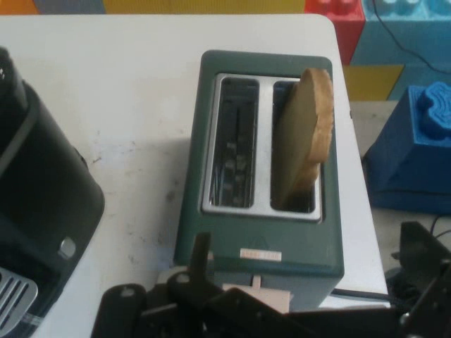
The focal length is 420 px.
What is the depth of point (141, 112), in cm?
57.2
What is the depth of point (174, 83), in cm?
59.8
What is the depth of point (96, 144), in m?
0.545
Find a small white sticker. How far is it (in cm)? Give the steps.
Position in the image: (249, 253)
Opposite edges: (240, 253), (281, 256)
Apparent span = √((281 − 240)² + (256 − 253)²) = 41 px
Actual span ≈ 3.0 cm
Depth = focal length × actual span ÷ apparent span = 420 × 3.0 ÷ 41 = 30.7 cm
